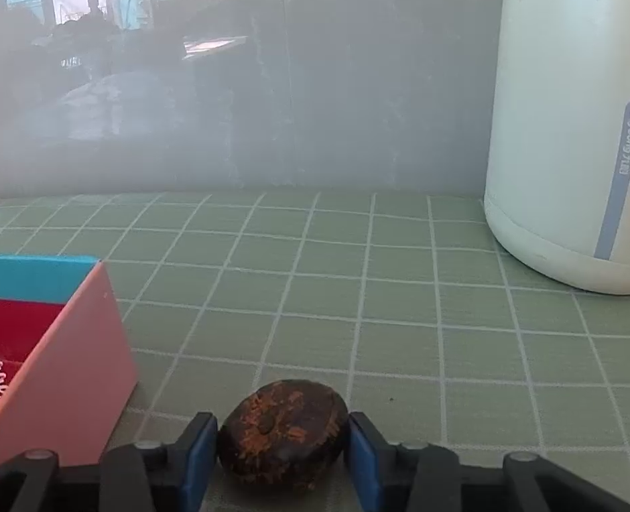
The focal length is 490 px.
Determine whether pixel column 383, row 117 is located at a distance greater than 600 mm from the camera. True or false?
false
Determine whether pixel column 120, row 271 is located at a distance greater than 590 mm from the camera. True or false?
false
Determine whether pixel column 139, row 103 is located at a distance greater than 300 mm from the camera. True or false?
true
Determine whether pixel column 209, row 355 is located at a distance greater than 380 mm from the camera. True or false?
false
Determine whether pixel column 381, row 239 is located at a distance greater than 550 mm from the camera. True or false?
false
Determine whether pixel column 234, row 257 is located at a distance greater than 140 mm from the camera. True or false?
true
